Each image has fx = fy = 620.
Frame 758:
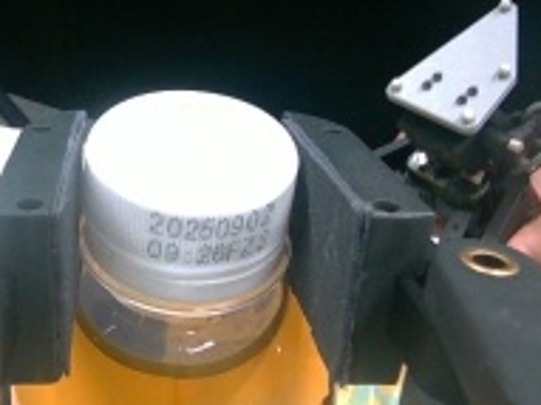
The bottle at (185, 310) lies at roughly 8.7 centimetres from the camera.
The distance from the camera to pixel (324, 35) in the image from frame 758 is 118.7 centimetres.
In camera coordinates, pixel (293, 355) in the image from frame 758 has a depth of 10.0 centimetres.
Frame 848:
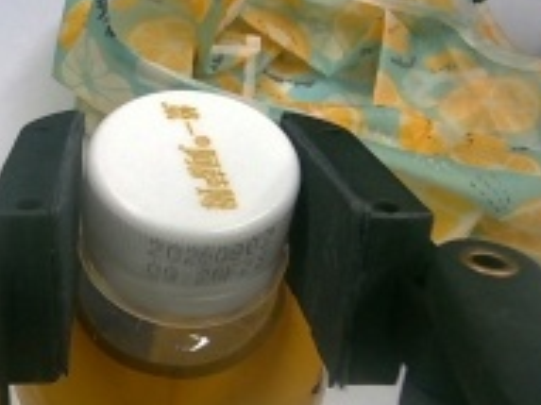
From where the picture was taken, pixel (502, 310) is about 7.1 centimetres away.
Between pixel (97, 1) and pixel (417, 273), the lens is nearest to pixel (417, 273).
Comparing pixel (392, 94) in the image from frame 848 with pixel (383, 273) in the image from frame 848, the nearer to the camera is pixel (383, 273) in the image from frame 848.
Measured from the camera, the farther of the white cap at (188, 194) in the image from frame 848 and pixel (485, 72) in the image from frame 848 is pixel (485, 72) in the image from frame 848.
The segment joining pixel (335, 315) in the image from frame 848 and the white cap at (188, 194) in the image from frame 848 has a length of 2.5 centimetres.
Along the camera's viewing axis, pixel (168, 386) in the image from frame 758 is 9.3 centimetres out.
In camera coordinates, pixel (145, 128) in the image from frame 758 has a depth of 9.6 centimetres.
